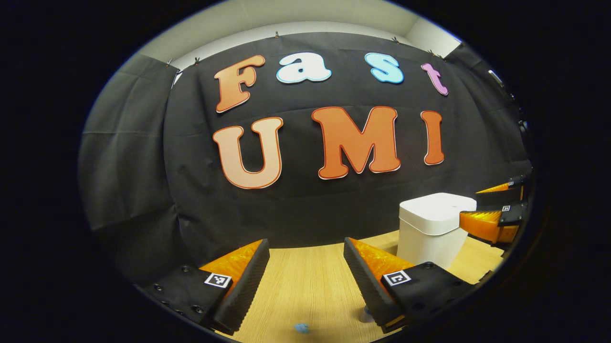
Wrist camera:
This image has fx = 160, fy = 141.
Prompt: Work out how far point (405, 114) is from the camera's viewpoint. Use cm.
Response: 50.2 centimeters

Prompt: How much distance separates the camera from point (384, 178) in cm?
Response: 57.1 centimeters

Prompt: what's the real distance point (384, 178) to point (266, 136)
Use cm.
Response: 51.2 centimeters

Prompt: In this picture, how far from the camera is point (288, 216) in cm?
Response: 60.3 centimeters

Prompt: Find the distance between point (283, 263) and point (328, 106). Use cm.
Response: 74.5 centimeters

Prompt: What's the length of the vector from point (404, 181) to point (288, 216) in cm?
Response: 53.1 centimeters

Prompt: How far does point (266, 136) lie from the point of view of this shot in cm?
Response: 56.0 centimeters

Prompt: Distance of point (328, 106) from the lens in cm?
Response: 53.3 centimeters

